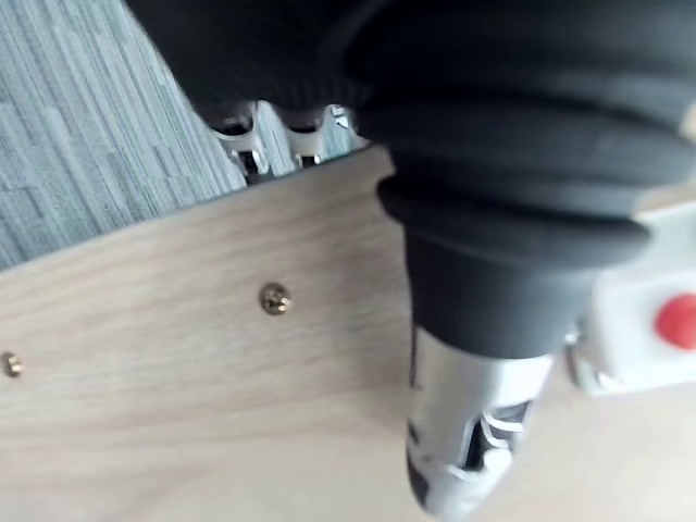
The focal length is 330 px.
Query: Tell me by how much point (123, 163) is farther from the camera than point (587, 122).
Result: 76.7 cm.
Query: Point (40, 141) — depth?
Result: 75.2 cm.
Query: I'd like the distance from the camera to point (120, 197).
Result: 81.8 cm.
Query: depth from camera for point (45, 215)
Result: 71.7 cm.
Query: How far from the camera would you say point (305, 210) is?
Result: 7.9 cm.
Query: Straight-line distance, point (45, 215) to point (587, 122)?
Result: 98.8 cm.
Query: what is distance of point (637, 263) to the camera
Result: 6.0 cm.
